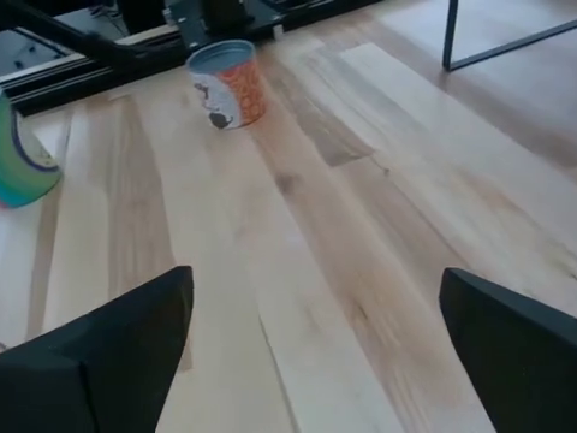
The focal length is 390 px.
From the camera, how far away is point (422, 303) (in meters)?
0.211

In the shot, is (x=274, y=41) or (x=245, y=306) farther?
(x=274, y=41)

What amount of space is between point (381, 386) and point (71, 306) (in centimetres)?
19.9

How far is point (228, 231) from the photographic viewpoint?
0.275 meters

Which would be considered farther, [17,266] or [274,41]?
[274,41]

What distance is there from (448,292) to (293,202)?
18.9 centimetres

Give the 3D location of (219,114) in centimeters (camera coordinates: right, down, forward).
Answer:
(-6.4, -9.4, 36.4)

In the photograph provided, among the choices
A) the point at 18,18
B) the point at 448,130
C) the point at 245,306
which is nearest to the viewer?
the point at 245,306

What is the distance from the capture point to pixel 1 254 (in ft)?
0.992

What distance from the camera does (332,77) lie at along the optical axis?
407 millimetres

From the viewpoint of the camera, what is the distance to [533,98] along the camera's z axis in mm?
323

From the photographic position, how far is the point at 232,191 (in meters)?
0.305

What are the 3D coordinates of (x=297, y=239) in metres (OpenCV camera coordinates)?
(0.006, 0.015, 0.259)

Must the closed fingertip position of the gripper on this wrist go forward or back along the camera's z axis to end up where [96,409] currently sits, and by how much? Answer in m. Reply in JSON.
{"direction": "back", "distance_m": 0.048}

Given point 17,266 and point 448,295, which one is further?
point 17,266

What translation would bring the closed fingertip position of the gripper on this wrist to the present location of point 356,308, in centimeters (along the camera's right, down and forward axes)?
(2.7, 3.1, 10.7)

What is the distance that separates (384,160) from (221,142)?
0.148m

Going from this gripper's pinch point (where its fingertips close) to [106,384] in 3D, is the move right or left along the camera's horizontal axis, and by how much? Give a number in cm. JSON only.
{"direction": "left", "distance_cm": 4.0}

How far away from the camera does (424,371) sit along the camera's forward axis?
7.33 inches

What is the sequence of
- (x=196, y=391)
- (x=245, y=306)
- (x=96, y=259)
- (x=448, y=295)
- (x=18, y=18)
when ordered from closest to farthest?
(x=448, y=295) → (x=196, y=391) → (x=245, y=306) → (x=96, y=259) → (x=18, y=18)

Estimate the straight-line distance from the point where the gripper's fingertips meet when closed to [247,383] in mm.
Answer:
114

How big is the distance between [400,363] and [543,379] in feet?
0.422

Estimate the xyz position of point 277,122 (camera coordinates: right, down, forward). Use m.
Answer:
(-0.011, -0.088, 0.365)

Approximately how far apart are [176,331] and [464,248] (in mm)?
191

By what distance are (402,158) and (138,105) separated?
0.306m

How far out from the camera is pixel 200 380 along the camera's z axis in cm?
20.2

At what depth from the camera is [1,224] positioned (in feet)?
1.084
